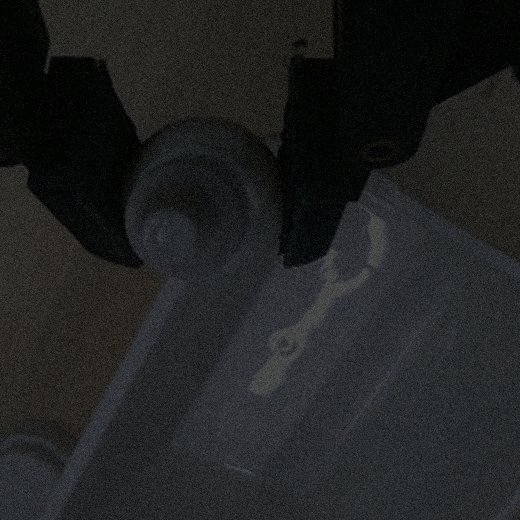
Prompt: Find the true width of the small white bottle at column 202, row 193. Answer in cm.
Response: Side to side, the width of the small white bottle at column 202, row 193 is about 2.9cm.

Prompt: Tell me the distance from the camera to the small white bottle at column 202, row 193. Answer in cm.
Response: The small white bottle at column 202, row 193 has a depth from the camera of 7.9cm.

